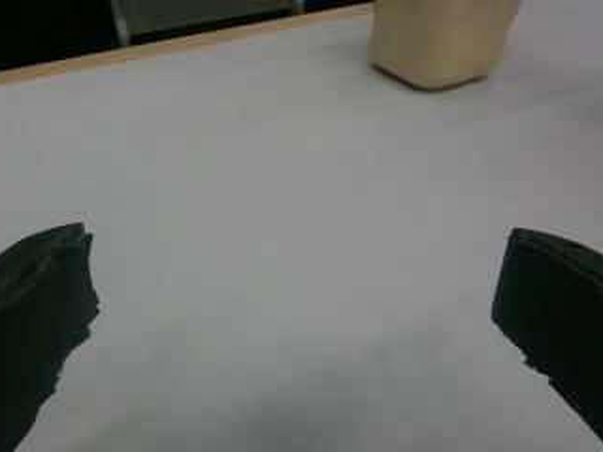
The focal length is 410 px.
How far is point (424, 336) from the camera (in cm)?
16.0
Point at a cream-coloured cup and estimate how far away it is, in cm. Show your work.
Location: (438, 38)
Edge pixels: (370, 45), (502, 45)
Apparent size = 502 - 370 = 132 px
Actual size: about 9.6 cm
Distance = focal length * actual size / apparent size = 410 * 9.6 / 132 = 29.8 cm
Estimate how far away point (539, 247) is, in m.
0.08
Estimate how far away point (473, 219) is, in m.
0.21
